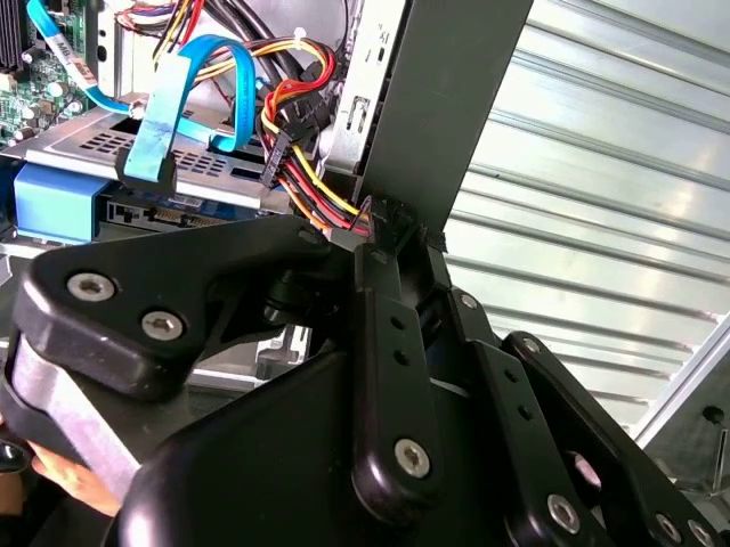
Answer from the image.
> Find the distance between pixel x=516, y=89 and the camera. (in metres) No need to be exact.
0.32 metres from the camera.
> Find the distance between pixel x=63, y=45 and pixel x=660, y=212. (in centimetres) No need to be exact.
~44 centimetres
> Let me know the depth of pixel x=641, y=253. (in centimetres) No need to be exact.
I'd estimate 40 centimetres.
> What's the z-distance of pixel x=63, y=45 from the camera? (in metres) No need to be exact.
Approximately 0.22 metres.
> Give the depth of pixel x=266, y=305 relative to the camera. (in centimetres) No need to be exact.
Pixel x=266, y=305 sits about 11 centimetres away.
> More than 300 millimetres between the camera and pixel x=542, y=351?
no
